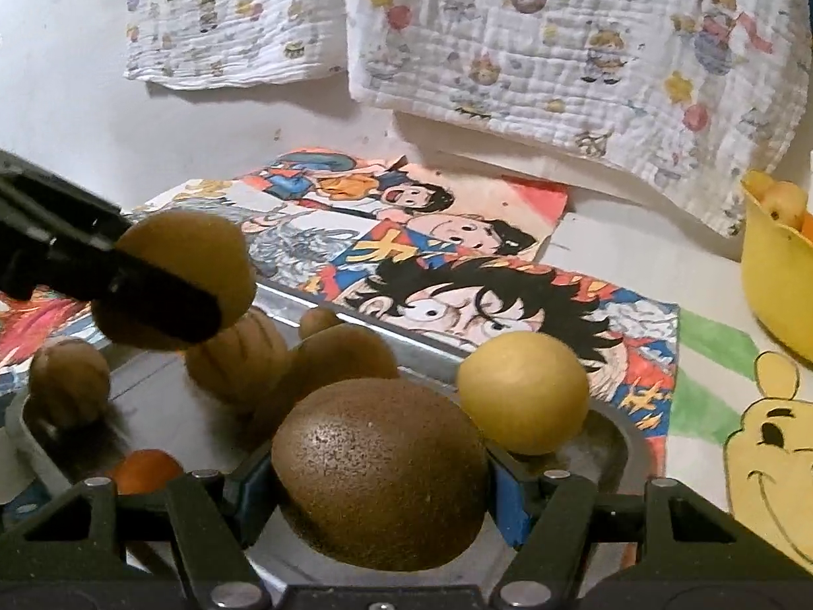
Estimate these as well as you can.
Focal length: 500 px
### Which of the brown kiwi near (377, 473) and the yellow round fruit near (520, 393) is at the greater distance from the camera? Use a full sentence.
Checking the brown kiwi near (377, 473) against the yellow round fruit near (520, 393), the farther from the camera turns out to be the yellow round fruit.

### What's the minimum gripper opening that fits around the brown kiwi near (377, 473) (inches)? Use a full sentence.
To fit around the brown kiwi near (377, 473), the fingers should spread 2.1 in.

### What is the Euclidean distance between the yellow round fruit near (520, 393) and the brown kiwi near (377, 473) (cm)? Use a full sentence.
The distance from the yellow round fruit near (520, 393) to the brown kiwi near (377, 473) is 10.8 cm.

